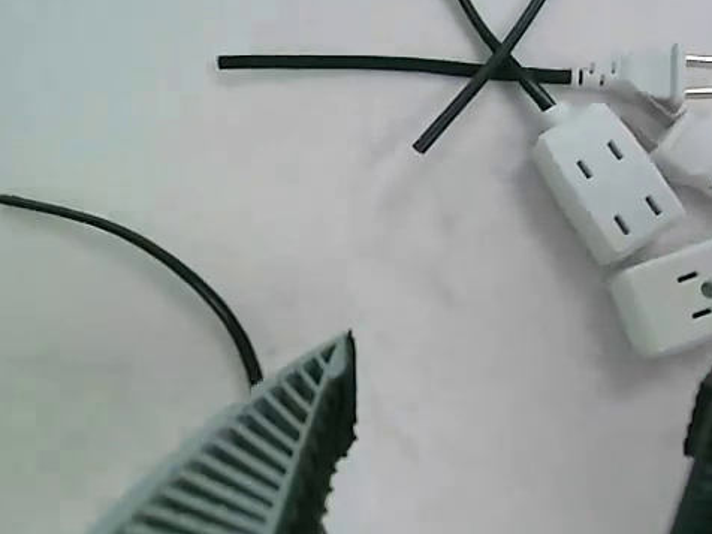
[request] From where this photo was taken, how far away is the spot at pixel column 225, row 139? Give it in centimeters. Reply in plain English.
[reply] The camera is separated from the spot at pixel column 225, row 139 by 25.2 cm.
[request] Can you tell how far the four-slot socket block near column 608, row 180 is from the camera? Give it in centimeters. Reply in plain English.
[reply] The distance from the camera to the four-slot socket block near column 608, row 180 comes out to 21.3 cm.
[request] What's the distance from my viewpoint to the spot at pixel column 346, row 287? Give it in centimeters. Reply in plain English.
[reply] In camera coordinates, the spot at pixel column 346, row 287 has a depth of 23.9 cm.
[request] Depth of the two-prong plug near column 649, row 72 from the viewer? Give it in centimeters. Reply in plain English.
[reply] The camera sees the two-prong plug near column 649, row 72 at a depth of 22.6 cm.
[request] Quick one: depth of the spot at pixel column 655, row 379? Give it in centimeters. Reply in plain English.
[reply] The camera sees the spot at pixel column 655, row 379 at a depth of 22.3 cm.
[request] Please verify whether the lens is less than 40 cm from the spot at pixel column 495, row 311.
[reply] yep
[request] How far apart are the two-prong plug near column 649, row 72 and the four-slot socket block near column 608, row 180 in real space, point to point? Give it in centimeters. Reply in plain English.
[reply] Measured in 3D, the distance from the two-prong plug near column 649, row 72 to the four-slot socket block near column 608, row 180 is 4.5 cm.
